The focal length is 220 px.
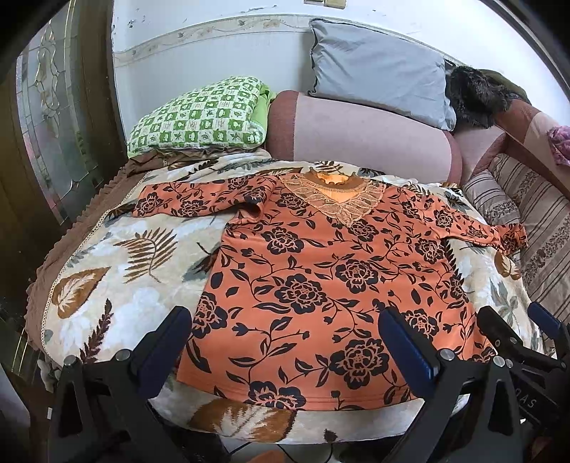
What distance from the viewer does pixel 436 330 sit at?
275 mm

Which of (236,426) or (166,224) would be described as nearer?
(236,426)

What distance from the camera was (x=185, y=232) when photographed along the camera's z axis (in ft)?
1.360

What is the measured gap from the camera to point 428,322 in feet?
0.936

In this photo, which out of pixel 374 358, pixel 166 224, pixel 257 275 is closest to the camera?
pixel 374 358

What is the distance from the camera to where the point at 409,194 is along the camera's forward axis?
0.546 m

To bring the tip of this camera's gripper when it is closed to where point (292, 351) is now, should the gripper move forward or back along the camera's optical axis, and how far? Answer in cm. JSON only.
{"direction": "forward", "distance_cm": 13.1}

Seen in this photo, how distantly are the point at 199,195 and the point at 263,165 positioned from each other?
0.235 m

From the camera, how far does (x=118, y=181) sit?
1.785 feet

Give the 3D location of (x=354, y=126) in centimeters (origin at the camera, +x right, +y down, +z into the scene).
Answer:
(24.1, -40.7, 64.3)

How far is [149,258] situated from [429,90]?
1.090 m

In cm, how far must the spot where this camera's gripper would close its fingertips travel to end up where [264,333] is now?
17.0

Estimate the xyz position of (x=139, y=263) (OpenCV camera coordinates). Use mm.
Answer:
(-271, 34, 345)

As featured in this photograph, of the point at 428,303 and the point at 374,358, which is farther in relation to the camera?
the point at 428,303

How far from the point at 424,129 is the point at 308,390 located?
0.921 meters

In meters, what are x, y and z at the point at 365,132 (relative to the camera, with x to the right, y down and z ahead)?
(0.280, -0.387, 0.645)

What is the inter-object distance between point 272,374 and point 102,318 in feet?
0.962

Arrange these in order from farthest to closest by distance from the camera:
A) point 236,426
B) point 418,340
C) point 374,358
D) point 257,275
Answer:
point 257,275
point 374,358
point 236,426
point 418,340

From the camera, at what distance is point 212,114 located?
1.883ft

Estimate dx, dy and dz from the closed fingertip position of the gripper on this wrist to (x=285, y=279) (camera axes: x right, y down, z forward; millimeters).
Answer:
(2, 20, 216)

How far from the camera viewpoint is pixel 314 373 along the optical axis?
0.793 feet

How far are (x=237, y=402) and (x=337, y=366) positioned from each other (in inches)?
5.40

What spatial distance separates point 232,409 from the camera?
8.42 inches

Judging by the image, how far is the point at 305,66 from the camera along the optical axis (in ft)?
2.304

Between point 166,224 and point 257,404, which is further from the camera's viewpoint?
point 166,224

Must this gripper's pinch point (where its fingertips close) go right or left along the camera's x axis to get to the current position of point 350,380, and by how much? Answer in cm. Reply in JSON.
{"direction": "right", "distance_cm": 8.6}

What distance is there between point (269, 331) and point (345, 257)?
0.193 m
